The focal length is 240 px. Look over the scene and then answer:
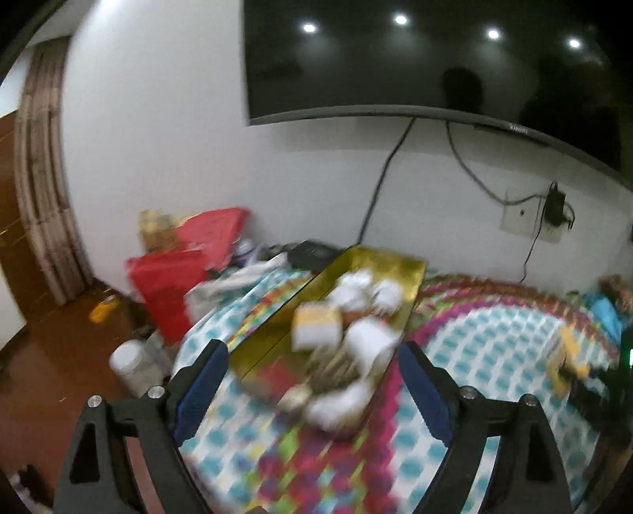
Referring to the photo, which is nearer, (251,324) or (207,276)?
(251,324)

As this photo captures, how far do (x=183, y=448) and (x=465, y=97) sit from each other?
1.911ft

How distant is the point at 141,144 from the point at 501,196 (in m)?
1.092

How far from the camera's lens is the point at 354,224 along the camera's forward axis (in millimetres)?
519

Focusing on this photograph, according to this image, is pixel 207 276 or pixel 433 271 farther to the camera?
pixel 433 271

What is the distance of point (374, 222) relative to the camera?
49.8 centimetres

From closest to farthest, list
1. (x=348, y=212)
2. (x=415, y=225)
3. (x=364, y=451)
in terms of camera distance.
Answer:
(x=364, y=451) < (x=415, y=225) < (x=348, y=212)

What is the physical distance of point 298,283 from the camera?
44.5 centimetres

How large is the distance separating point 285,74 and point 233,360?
0.446 meters

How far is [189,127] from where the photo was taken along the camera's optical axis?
53.7 cm

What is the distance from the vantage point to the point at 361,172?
456 millimetres

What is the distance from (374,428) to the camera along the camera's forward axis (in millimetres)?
210

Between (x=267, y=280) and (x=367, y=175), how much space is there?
0.290 m

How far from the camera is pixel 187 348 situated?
349mm

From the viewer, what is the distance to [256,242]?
2.121 feet

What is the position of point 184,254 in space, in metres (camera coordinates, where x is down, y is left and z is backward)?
(-0.032, 0.223, -0.385)

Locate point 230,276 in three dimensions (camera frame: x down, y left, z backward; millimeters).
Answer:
(7, 165, -470)
